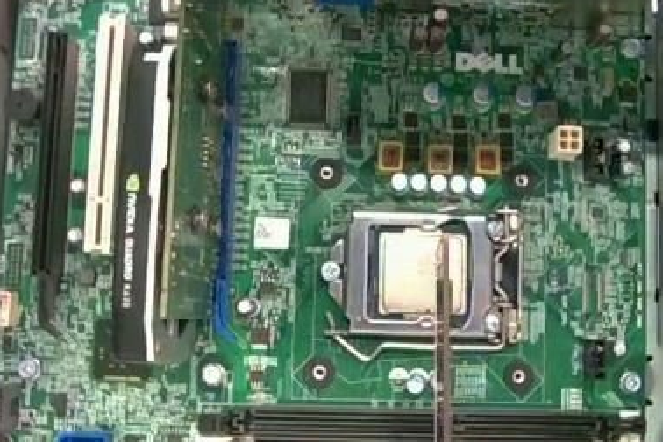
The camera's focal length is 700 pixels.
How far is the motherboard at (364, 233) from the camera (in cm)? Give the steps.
True size ≈ 24.4 cm
Opposite edges: (0, 229), (643, 237)
Apparent size = √((643 - 0)² + (237 - 229)²) = 643 px
Distance from the camera = focal length · true size / apparent size = 700 · 24.4 / 643 = 26.6 cm
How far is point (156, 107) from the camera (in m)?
0.192
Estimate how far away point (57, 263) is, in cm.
25.1
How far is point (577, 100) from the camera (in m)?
0.275
